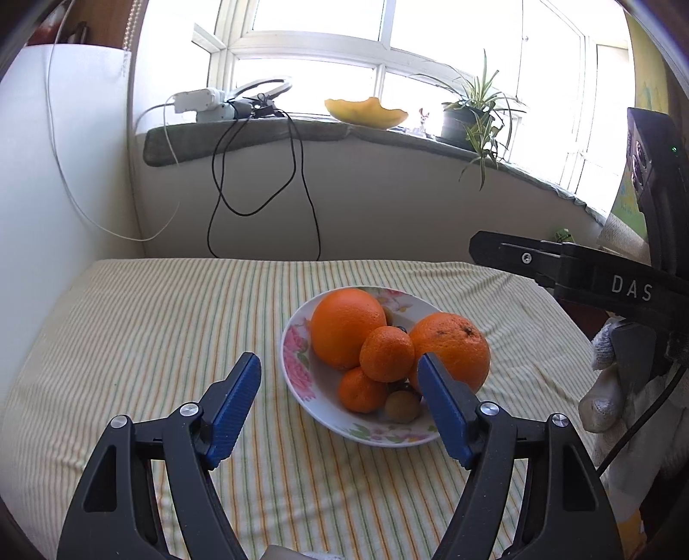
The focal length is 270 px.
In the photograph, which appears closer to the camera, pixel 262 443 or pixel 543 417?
pixel 262 443

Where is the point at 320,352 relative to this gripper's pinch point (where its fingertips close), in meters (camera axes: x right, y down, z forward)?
(-0.015, 0.017, 0.074)

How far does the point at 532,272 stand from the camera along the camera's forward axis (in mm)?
99

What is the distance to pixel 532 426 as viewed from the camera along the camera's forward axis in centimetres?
6.1

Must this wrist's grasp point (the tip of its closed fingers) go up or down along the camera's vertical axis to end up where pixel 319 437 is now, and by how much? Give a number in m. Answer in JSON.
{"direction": "down", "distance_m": 0.078}

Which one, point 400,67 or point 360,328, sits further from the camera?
point 400,67

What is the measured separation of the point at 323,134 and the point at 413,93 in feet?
3.168

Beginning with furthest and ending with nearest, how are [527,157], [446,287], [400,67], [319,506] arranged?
[527,157] > [400,67] > [446,287] > [319,506]

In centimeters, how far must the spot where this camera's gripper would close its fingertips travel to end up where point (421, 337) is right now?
7.8

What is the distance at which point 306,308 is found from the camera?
0.818 ft

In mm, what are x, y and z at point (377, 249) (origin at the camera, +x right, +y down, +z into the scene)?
(88, -86, 605)

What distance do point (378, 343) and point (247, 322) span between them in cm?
15.7

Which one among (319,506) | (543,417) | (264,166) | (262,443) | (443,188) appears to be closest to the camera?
(319,506)

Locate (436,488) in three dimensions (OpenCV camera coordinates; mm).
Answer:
(71, 150, 144)

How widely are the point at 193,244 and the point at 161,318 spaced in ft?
1.031

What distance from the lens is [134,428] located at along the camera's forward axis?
0.058m

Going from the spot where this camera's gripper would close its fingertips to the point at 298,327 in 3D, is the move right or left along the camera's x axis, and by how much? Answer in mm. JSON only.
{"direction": "left", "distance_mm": 36}

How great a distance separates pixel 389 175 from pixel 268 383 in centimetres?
45.4

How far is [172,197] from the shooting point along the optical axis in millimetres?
442

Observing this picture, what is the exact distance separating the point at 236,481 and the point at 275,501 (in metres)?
0.030

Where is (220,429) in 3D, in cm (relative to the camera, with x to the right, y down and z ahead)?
(-3.7, 4.5, 6.8)

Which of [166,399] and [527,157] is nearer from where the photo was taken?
[166,399]

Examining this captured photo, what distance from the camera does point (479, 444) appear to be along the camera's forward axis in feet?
0.199

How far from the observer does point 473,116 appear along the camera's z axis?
417mm

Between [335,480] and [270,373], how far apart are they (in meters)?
0.110

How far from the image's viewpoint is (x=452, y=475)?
5.99 inches

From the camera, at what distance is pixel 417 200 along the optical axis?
543 mm
